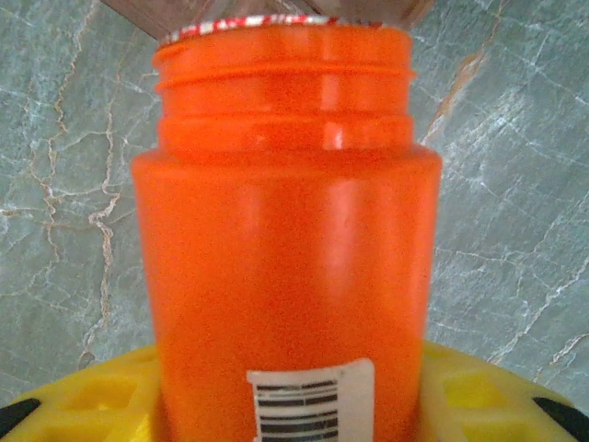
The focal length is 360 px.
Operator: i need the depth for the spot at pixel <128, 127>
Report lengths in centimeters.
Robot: Approximately 11.3 cm.
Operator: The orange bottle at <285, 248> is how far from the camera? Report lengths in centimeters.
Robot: The depth is 4.8 cm.
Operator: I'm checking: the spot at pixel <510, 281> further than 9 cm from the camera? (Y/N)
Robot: Y
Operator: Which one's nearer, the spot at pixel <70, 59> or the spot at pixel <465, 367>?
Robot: That's the spot at pixel <465, 367>.
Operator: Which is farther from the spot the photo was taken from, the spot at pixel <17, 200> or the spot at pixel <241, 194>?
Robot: The spot at pixel <17, 200> is farther.
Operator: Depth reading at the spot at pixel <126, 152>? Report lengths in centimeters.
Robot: 11.5 cm from the camera.
